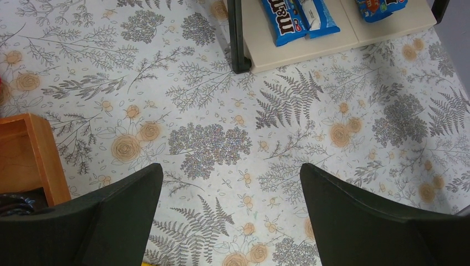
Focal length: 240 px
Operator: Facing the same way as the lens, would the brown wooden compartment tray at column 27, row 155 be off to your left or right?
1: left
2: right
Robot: 1: left
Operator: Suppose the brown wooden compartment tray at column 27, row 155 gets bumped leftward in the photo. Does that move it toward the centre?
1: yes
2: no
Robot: 2: no
